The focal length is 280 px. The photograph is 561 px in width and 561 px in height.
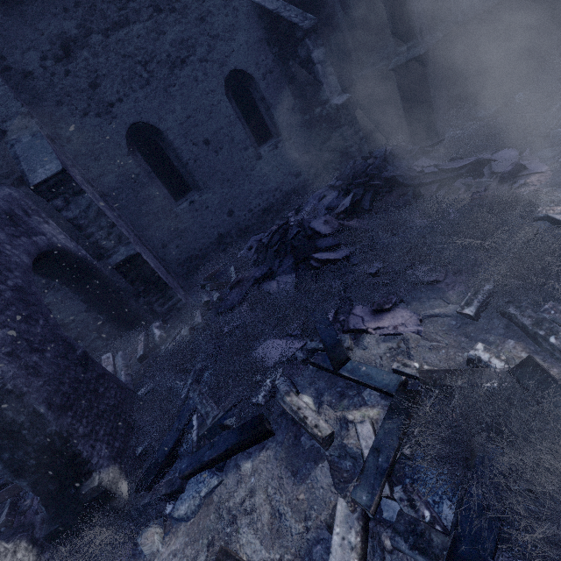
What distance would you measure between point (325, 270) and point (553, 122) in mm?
5207

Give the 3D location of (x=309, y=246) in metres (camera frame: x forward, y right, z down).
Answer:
(5.62, 0.59, -0.68)

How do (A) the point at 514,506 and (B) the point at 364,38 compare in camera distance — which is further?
(B) the point at 364,38

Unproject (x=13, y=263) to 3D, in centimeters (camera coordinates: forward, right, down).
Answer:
(426, -406, -26)

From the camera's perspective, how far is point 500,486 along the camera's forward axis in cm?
184

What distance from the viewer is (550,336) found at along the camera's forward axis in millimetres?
2635

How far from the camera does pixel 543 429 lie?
2.24 m

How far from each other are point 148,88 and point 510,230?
7.90 metres

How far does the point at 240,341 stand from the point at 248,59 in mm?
7319

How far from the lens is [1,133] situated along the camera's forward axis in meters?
5.58

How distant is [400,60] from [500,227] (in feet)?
15.5

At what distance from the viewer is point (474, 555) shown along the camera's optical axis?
1831 mm

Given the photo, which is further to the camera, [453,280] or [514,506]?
[453,280]

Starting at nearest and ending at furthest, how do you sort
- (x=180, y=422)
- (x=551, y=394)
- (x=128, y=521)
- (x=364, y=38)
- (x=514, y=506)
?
(x=514, y=506)
(x=551, y=394)
(x=128, y=521)
(x=180, y=422)
(x=364, y=38)

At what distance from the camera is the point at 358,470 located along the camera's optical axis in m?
2.69

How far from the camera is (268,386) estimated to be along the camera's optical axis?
368 cm

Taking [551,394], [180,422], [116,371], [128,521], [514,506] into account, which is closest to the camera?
[514,506]

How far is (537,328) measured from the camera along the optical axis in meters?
2.74

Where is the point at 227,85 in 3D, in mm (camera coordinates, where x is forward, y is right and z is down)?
(7500, -1418, -5215)

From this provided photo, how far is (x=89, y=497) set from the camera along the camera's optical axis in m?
3.27

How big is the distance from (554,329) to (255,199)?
7347mm

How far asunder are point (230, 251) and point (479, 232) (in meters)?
6.01

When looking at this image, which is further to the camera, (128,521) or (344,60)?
(344,60)
